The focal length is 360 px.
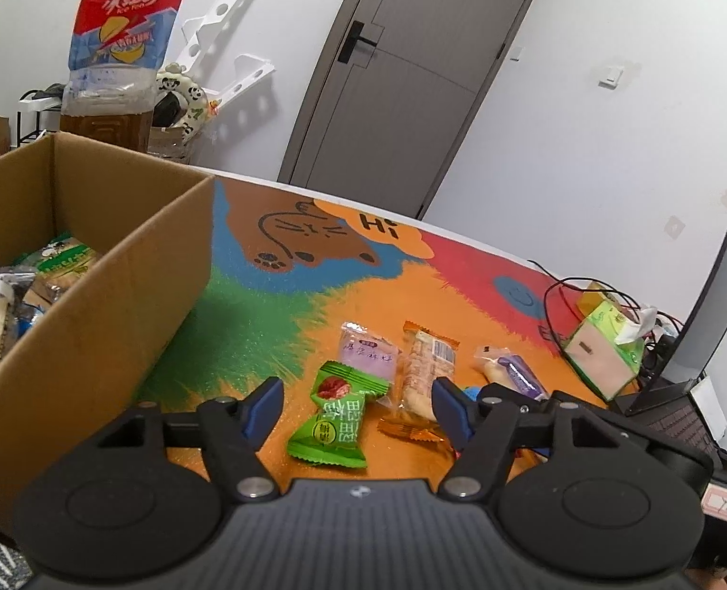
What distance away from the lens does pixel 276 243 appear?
0.331 metres

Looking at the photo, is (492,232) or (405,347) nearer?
(405,347)

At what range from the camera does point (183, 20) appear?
3.616ft

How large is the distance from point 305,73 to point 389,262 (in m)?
1.511

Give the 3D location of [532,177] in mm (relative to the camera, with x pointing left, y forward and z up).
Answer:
(-666, 1231, 465)

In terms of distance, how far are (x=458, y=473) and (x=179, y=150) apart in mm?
1627

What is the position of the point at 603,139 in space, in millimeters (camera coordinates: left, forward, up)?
(-797, 889, 518)

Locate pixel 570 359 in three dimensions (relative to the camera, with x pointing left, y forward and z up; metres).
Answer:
(-0.250, 0.371, -0.077)

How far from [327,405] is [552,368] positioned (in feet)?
0.932

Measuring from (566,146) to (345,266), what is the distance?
1161mm

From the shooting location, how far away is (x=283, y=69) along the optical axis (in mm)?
1413

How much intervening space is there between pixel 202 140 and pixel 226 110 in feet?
0.629

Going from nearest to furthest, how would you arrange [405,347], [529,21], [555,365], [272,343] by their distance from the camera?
1. [272,343]
2. [405,347]
3. [555,365]
4. [529,21]

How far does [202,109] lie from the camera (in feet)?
3.962

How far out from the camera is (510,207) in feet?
4.377

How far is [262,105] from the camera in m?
1.517

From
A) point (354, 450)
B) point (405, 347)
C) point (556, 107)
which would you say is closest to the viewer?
point (354, 450)

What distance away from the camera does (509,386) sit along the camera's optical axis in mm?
266

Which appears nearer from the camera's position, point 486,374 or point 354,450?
point 354,450

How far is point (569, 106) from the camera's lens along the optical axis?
104.1cm

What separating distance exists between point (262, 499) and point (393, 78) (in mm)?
1849

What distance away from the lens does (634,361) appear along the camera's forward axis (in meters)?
0.315

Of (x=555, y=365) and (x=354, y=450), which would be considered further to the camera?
(x=555, y=365)
